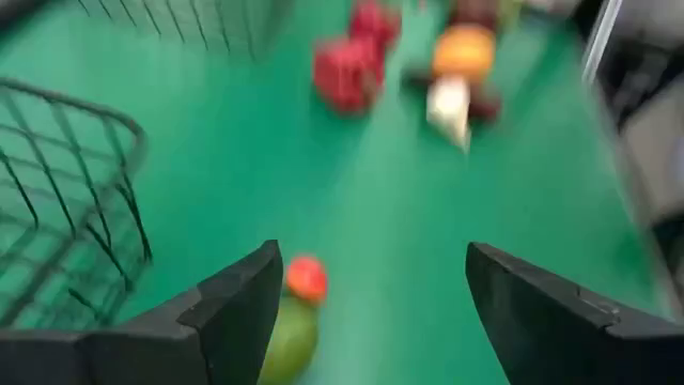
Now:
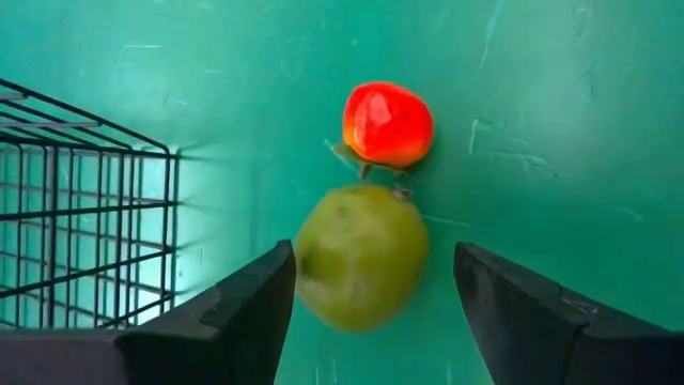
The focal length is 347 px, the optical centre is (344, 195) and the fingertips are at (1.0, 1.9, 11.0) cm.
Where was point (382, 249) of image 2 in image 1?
[301, 340]
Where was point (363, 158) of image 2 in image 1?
[298, 296]
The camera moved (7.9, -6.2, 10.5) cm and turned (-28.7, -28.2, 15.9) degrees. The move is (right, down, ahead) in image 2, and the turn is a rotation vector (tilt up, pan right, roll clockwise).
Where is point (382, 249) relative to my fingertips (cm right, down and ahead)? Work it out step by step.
Same point in image 1: (301, 340)
Lens distortion: small
Corrected for the turn = (301, 340) rotated by (28.7, 28.2, -15.9) degrees = (494, 142)
Shift in x = 494 - 382 = 112 px
Pixels from centre = 494 - 344 = 150 px
Depth = (focal length · move right - pixels from centre · move ahead) / shift = (347 · 7.9 - 150 · 10.5) / 112 = (2741.3 - 1575) / 112 = 1166.3 / 112 = 10.4 cm
Right of the camera = (x - centre x) · depth / focal length = (382 - 344) · 10.4 / 347 = 1.1 cm
Down from the camera = (y - centre y) · depth / focal length = (249 - 195) · 10.4 / 347 = 1.6 cm
Offset = (right, down, depth) - fingertips = (1.1, 1.6, 10.4) - (1.0, 1.9, 11.0) = (0.1, -0.3, -0.6) cm
Would closing now pinch that exact spot? yes
